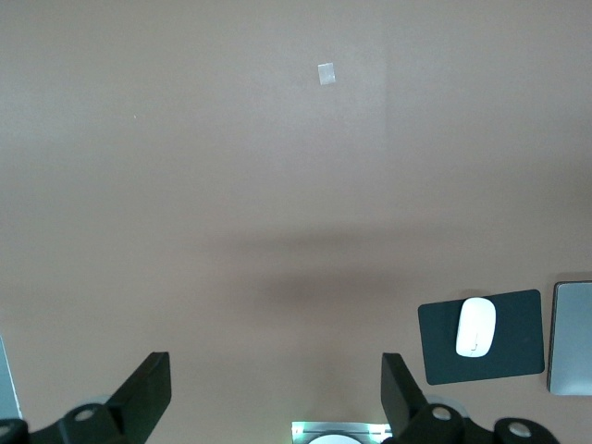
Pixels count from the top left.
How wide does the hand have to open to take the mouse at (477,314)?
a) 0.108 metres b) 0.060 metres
b
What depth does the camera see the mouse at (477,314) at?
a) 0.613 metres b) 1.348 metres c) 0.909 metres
a
